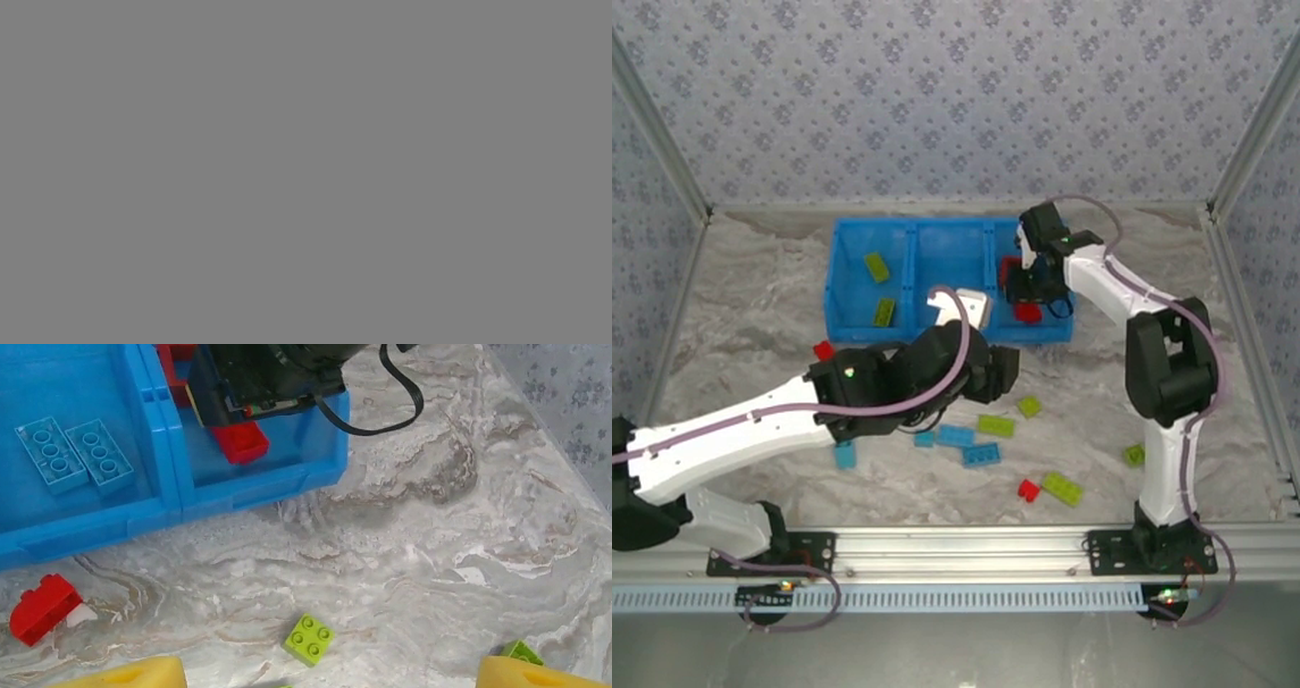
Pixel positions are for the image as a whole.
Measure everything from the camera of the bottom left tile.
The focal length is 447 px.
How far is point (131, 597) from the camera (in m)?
0.362
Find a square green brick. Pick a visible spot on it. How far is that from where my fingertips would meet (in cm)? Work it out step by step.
Where the fingertips would meet: at (330, 681), depth ≈ 9.3 cm
Square green brick: at (309, 638), depth ≈ 36.7 cm
Forward = object depth − fingertip depth = 36.7 − 9.3 = 27.4 cm
Right of the fingertips ≈ -1.4 cm
Down from the fingertips ≈ 6.8 cm
Straight-line distance = √(forward² + right² + down²) = √(27.4² + (-1.4)² + 6.8²) = 28.3 cm
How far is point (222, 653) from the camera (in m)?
0.362
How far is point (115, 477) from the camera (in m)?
0.378
